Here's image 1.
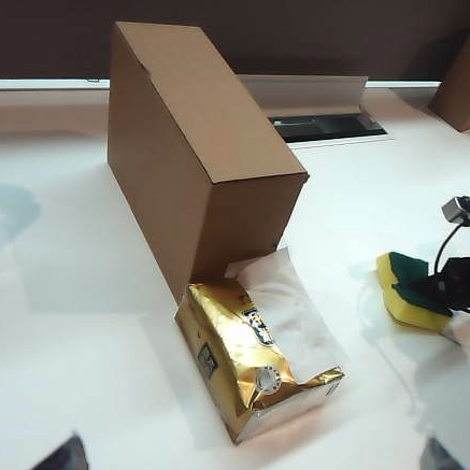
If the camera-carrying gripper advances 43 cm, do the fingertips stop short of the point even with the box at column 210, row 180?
no
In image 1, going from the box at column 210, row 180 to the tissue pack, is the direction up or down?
down
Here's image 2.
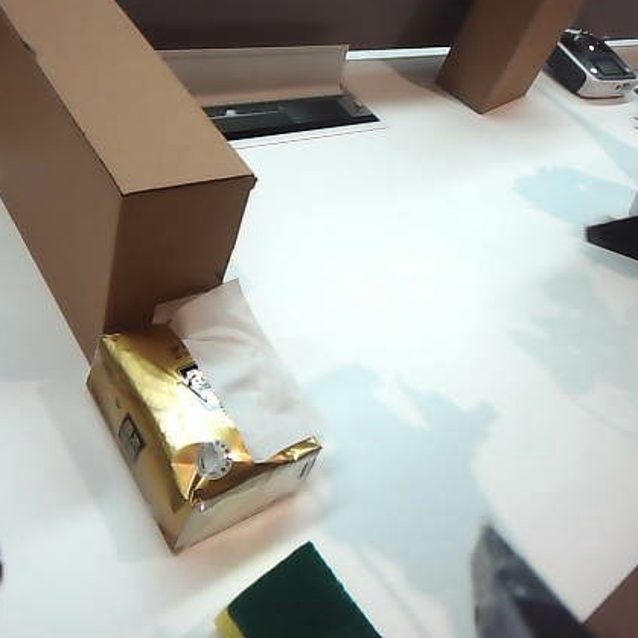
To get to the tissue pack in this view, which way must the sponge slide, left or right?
left
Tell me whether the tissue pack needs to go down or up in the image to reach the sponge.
down
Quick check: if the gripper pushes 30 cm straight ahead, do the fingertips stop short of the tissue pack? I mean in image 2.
no
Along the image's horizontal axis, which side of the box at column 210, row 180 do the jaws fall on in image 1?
right
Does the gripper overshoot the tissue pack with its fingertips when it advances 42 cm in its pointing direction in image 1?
yes
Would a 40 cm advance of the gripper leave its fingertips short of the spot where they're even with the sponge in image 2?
no
